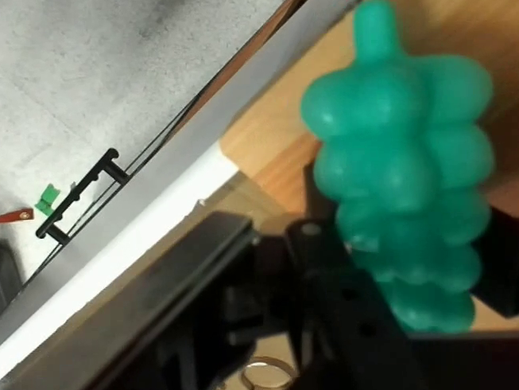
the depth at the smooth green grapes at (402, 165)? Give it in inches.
4.9in.
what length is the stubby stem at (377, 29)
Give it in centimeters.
1.4cm.
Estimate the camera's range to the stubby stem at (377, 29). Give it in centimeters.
13.4cm.
